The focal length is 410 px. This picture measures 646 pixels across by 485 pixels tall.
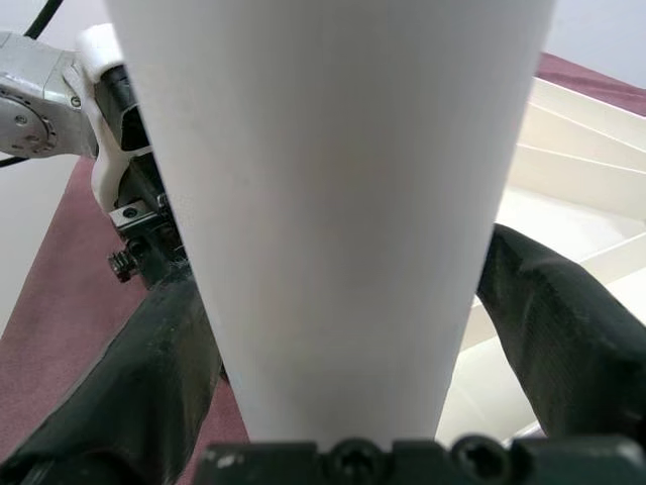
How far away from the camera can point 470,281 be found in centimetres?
6.5

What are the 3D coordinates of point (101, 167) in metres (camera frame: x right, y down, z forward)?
(-0.091, -0.024, 0.165)

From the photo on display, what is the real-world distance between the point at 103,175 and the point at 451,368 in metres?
0.151

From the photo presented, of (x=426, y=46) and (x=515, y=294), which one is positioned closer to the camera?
(x=426, y=46)

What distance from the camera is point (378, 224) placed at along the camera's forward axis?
55 millimetres

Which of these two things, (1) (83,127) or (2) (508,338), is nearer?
(2) (508,338)

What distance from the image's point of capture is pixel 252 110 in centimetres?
4.8

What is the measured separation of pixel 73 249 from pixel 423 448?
0.987ft

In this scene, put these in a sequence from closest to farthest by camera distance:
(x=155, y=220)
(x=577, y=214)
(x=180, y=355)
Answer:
(x=180, y=355)
(x=155, y=220)
(x=577, y=214)

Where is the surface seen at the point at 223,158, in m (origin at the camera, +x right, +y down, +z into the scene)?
(-0.013, -0.009, 0.053)

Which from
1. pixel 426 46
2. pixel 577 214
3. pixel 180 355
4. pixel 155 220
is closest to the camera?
pixel 426 46

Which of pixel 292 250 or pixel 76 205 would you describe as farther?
pixel 76 205

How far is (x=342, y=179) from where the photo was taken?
0.166 ft

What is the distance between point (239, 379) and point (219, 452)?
2.5 cm

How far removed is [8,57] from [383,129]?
8.84 inches

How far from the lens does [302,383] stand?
0.067 meters

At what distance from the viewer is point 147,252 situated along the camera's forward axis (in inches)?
6.28

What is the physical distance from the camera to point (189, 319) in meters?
0.069

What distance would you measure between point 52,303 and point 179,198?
240 mm

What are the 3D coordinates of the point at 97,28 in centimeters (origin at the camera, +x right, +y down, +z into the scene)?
(-8.8, -7.6, 15.8)

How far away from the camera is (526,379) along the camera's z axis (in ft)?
0.236

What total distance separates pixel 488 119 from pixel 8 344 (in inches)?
10.69

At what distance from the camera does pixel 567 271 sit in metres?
0.070
